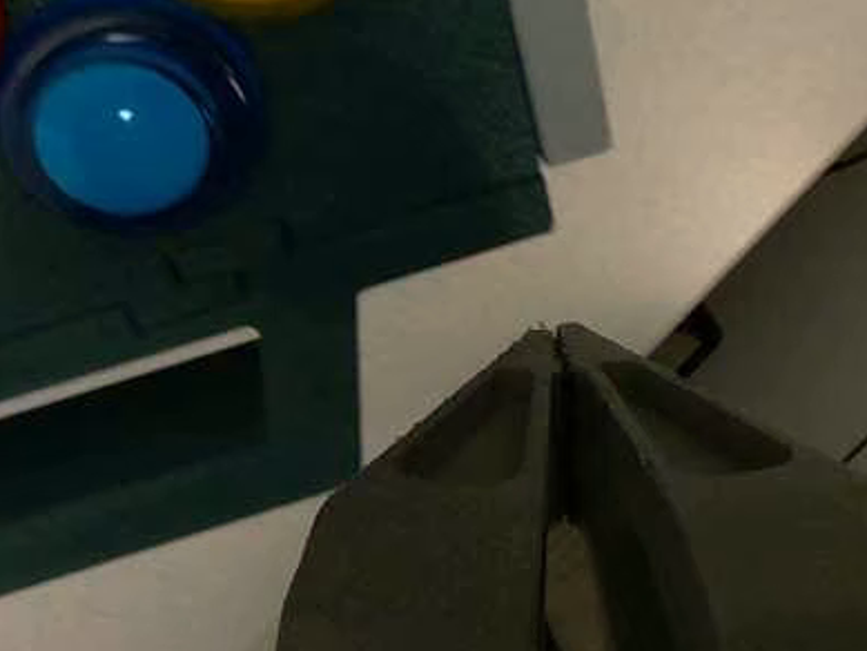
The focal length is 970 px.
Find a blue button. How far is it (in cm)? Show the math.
Location: (117, 125)
Endpoints: (32, 139), (210, 139)
Size in the image = 210 − 32 = 178 px
Real size ≈ 2.1 cm
Distance = focal length × real size ÷ size in the image = 970 × 2.1 ÷ 178 = 11.4 cm
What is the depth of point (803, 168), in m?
0.261
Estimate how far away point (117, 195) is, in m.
0.119
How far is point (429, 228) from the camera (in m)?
0.141
